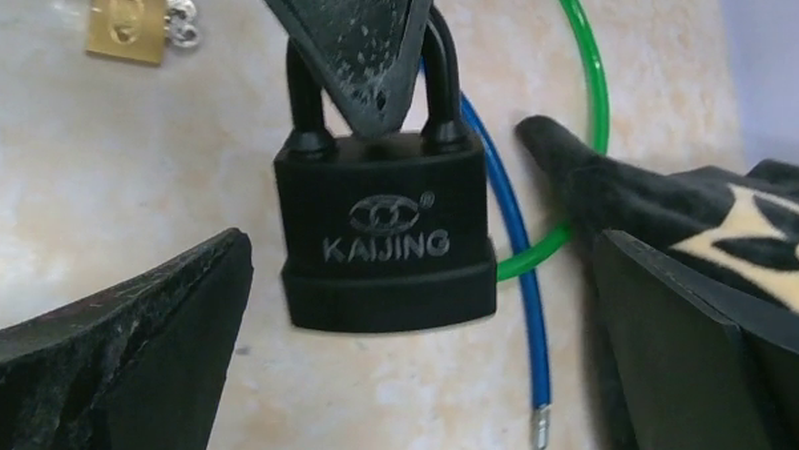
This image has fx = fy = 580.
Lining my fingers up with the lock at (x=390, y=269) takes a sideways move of 0.009 m left.
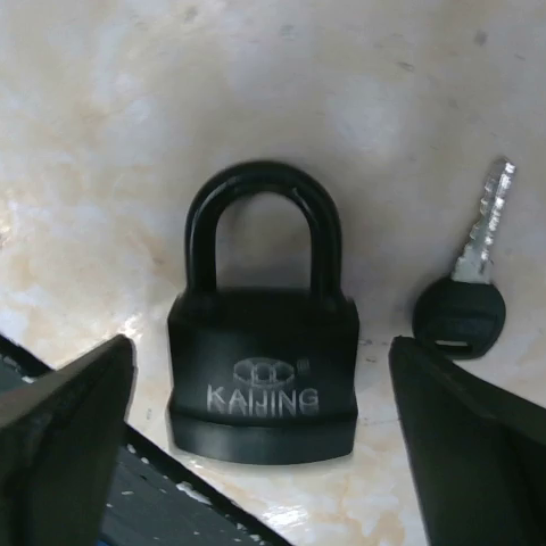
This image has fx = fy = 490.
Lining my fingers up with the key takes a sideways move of 0.056 m right.
